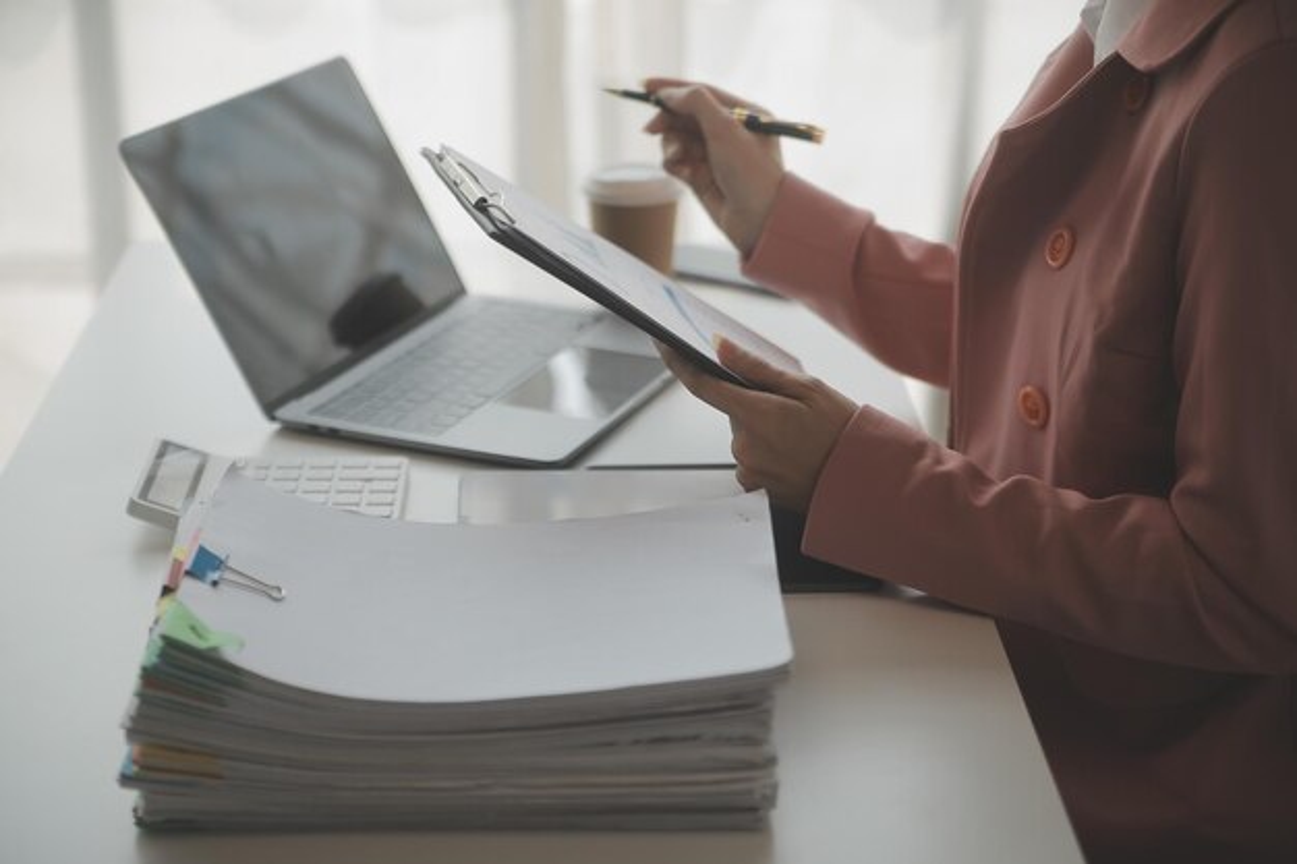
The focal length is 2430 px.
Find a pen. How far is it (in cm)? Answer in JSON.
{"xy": [740, 117], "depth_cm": 163.7}
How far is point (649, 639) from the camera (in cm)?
119.2
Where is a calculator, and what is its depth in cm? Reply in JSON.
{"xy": [276, 473], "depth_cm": 142.4}
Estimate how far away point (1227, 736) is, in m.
1.341
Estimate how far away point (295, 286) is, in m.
1.570
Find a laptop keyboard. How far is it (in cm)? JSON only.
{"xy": [456, 367], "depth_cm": 159.1}
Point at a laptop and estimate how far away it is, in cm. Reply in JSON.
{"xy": [369, 286], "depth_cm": 163.1}
